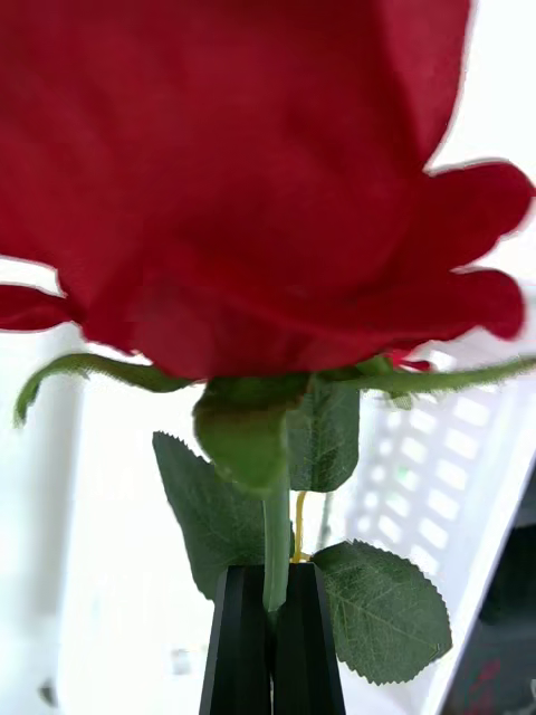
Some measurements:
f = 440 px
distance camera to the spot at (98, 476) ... 29.8cm
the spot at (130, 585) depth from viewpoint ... 33.0cm
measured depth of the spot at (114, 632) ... 33.8cm
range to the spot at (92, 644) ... 32.9cm
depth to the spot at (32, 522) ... 29.7cm
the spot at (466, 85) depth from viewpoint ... 31.8cm
